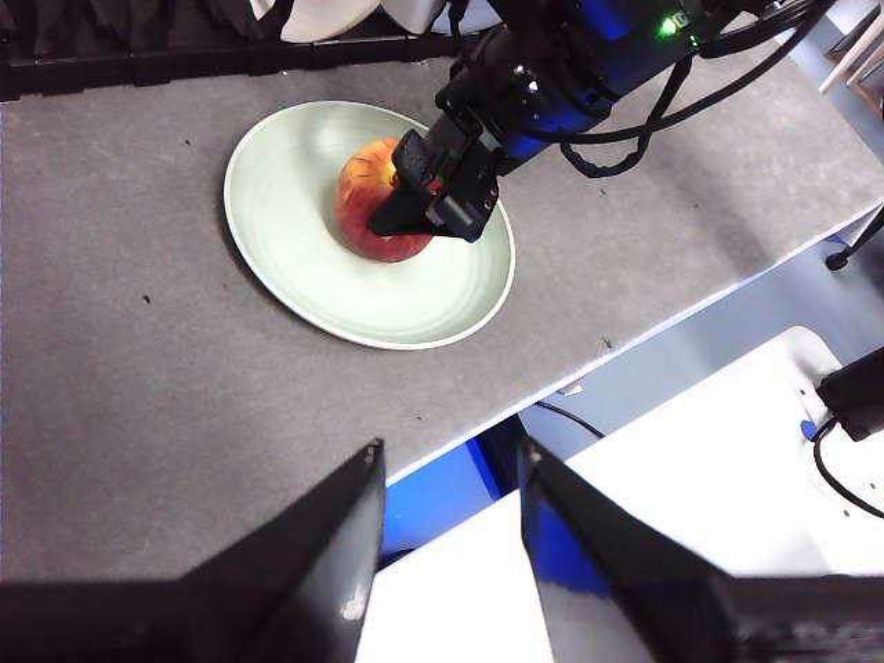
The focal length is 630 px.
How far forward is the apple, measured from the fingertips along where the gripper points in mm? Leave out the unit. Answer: 272
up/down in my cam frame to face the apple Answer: up
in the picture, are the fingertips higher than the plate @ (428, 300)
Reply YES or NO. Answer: NO
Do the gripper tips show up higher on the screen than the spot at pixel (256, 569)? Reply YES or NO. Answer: YES
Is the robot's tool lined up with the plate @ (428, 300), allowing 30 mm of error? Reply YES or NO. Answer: NO
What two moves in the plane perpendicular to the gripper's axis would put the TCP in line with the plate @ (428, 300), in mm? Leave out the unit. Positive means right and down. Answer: (-16, 58)
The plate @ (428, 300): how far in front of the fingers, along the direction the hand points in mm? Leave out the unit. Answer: 296
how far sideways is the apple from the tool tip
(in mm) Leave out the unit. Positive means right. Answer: -52
